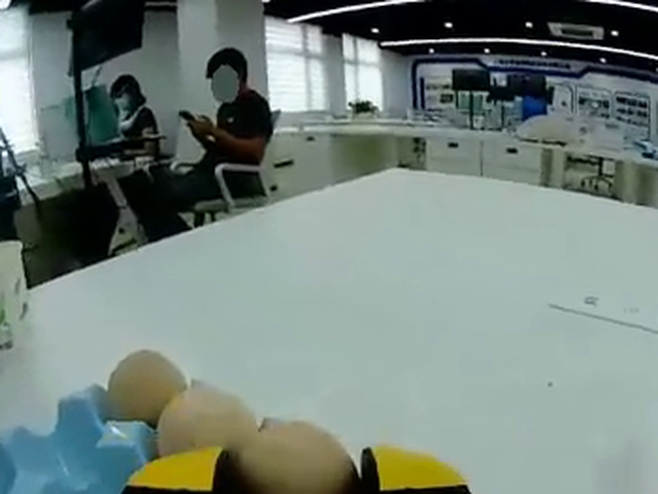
The distance between the lens and the table at (479, 298) is 0.3 m.
From where the picture was taken, the surface at (528, 115) is about 3.0 m away.
A string stretched from the surface at (36, 110) to the table at (479, 298) would measure 4.8 m.
The surface at (161, 215) lies at roughly 1.9 m from the camera.
The depth of the surface at (132, 319) is 0.3 m.
The distance from the camera to the surface at (391, 49) comes out to 6.0 m.
